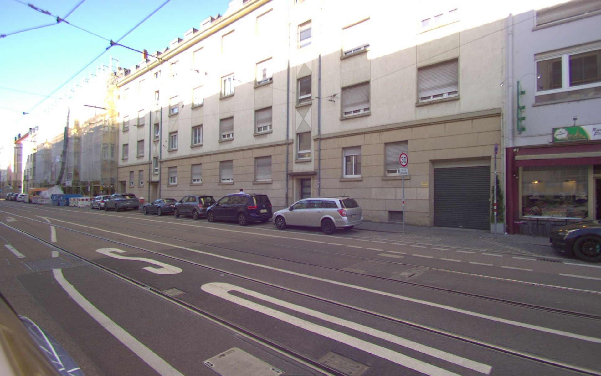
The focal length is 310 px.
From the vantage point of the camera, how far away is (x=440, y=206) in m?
13.9

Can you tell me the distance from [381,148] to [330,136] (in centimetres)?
312

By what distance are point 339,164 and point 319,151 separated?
1.52 m

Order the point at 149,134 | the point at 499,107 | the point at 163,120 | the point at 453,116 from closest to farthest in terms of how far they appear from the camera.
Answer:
the point at 499,107
the point at 453,116
the point at 163,120
the point at 149,134

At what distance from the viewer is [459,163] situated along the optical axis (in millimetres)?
13431

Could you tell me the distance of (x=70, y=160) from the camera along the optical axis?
1786 inches

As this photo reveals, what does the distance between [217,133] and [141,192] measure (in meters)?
14.4

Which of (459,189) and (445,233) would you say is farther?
(459,189)

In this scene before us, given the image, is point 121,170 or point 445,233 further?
point 121,170

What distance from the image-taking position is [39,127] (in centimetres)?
6103

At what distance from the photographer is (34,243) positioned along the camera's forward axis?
8.96 metres

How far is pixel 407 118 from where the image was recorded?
1465 cm

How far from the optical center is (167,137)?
30051 millimetres

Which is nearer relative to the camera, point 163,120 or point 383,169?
point 383,169

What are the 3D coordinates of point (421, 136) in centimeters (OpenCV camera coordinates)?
(572, -223, 1417)

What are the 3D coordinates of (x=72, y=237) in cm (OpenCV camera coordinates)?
(-728, 160, 1019)

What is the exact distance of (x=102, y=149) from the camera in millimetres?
36796

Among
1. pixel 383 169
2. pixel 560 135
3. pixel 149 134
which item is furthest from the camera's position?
pixel 149 134

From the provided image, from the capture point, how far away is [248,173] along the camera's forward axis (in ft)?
72.5

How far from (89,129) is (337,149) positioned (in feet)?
121

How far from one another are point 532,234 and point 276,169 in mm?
13531

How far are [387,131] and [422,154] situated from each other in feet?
6.82

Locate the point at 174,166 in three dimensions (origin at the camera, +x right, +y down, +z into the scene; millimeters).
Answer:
(-11341, -1854, 29107)
